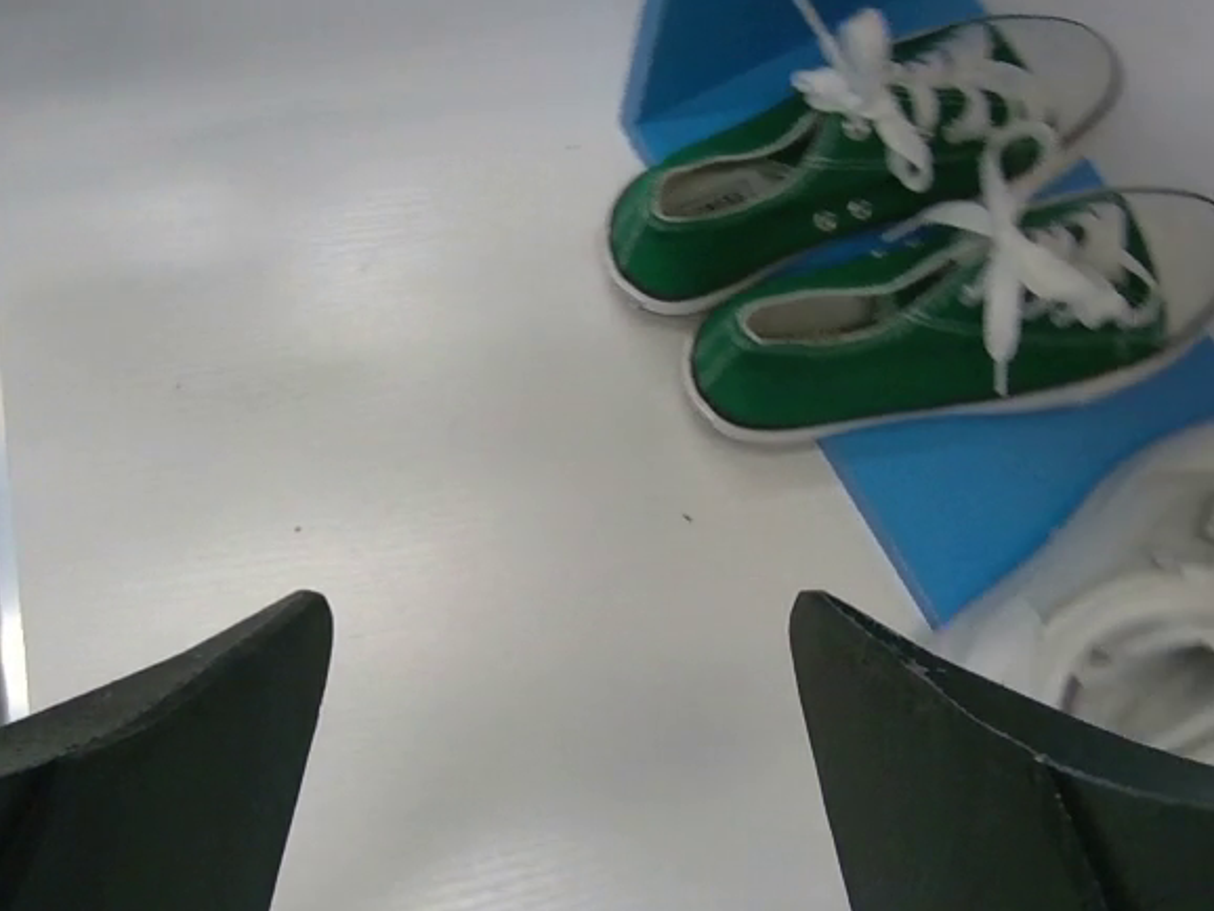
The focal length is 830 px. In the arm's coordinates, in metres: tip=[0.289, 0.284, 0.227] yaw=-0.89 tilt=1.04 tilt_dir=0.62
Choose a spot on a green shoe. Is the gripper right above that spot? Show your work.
Green shoe: pixel (1086, 290)
Spot straight below the gripper: (511, 629)
Gap right in the image ≈ 0.196 m
Gap up in the image ≈ 0.118 m
Image right, in the arm's axes = (cos(yaw), sin(yaw)) = (cos(-0.89), sin(-0.89)) = (0.629, -0.777)
Image up, in the arm's axes = (-sin(yaw), cos(yaw)) = (0.777, 0.629)
Move = gap right × image right + gap up × image up = 0.196 × (0.629, -0.777) + 0.118 × (0.777, 0.629) = (0.215, -0.078) m
New position = tip + move = (0.289, 0.284) + (0.215, -0.078) = (0.504, 0.206) m
Distance to move = √(0.215² + (-0.078)²) = 0.229 m
Lined up (within 0.02 m)? 0.229 ≥ 0.02, so no
